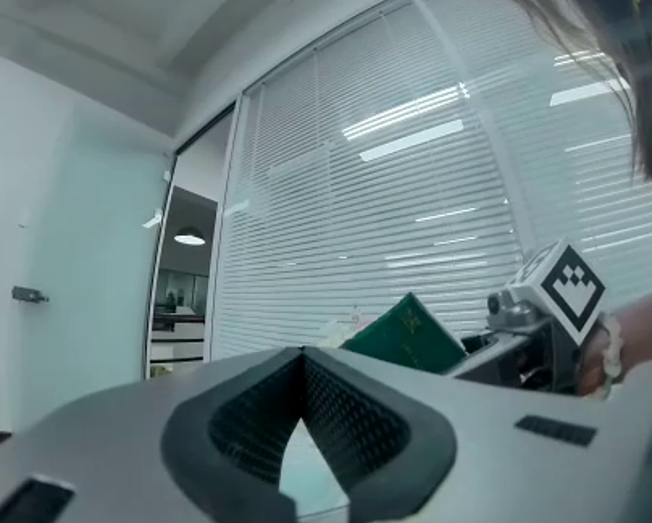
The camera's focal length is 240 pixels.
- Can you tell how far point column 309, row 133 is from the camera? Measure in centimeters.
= 90.7
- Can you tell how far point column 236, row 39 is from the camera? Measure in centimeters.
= 154.4
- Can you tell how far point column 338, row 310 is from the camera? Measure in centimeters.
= 70.6
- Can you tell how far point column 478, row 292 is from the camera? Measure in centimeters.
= 52.0
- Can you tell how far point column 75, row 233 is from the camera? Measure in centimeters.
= 110.4
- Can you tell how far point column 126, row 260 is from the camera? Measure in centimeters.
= 140.9
